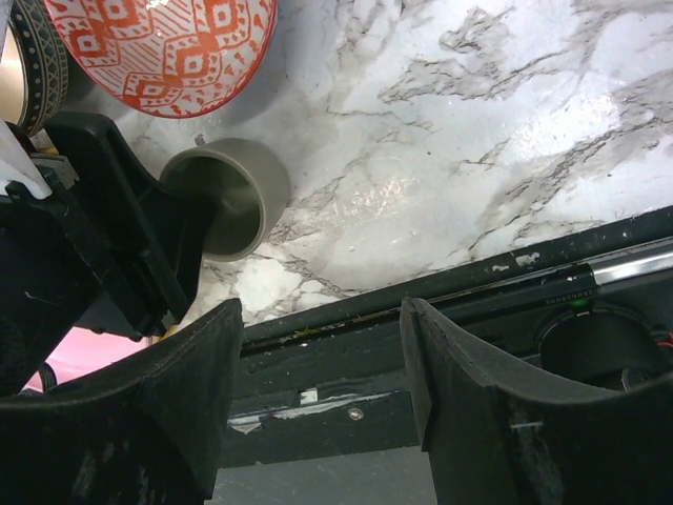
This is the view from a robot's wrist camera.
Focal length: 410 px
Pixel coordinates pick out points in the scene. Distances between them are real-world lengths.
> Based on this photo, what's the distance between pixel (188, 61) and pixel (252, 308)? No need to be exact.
~18 centimetres
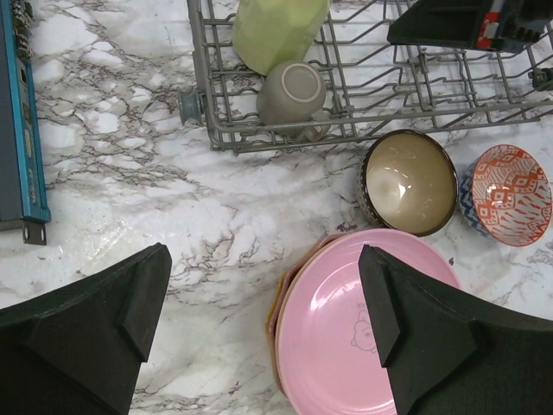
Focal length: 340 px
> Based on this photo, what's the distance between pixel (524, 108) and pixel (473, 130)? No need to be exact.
~9 centimetres
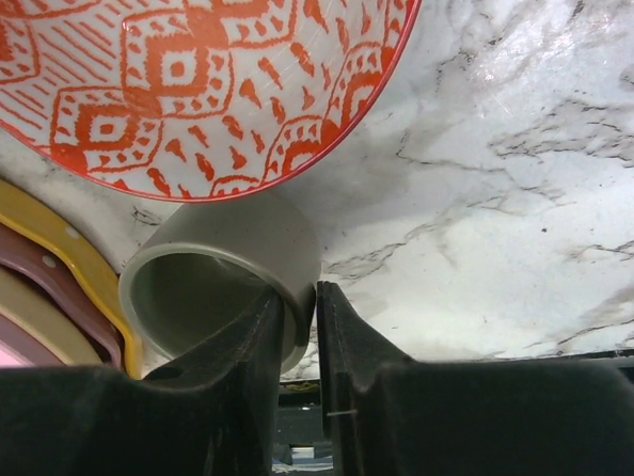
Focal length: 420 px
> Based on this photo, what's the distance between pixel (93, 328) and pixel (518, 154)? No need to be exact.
~19 centimetres
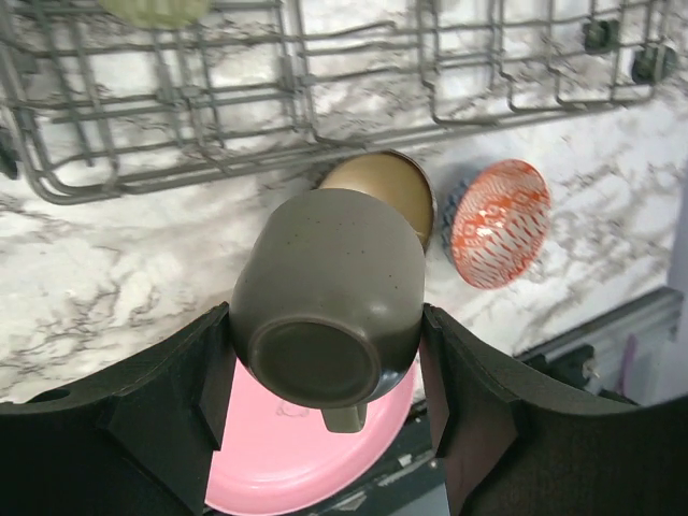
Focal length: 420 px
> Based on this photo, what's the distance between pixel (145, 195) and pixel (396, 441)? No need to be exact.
~38 centimetres
